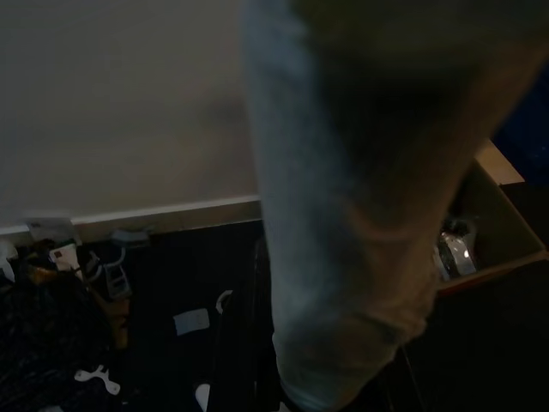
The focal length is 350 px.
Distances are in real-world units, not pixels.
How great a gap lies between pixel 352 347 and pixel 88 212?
0.73m

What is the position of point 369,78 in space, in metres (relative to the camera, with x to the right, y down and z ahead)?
(0.021, -0.028, 0.080)

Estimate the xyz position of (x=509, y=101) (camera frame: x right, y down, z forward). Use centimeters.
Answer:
(5.7, -2.5, 8.5)

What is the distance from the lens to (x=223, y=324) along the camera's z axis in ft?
0.24

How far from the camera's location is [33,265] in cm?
64.7

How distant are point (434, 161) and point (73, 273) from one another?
0.73 meters

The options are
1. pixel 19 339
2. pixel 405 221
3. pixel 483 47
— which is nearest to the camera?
pixel 483 47

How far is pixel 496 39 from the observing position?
75 mm

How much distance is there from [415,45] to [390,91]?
1.1 cm

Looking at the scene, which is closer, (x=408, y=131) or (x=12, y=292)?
(x=408, y=131)

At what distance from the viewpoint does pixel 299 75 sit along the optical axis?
0.200 ft

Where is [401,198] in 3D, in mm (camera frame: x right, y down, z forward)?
(33, -1, 93)

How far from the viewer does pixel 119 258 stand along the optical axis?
2.396 ft

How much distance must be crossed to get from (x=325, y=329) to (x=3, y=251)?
830mm

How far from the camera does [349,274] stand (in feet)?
0.25

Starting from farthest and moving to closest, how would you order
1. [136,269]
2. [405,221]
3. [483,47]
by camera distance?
[136,269] > [405,221] > [483,47]

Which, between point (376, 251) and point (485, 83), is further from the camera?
point (376, 251)

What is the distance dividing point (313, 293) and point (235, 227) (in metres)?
0.72

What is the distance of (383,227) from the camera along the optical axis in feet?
0.32

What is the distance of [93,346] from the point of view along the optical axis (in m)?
0.62

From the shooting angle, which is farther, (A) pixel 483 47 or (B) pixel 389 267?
(B) pixel 389 267

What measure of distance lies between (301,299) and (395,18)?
6.6 centimetres

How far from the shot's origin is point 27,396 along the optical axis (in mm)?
573
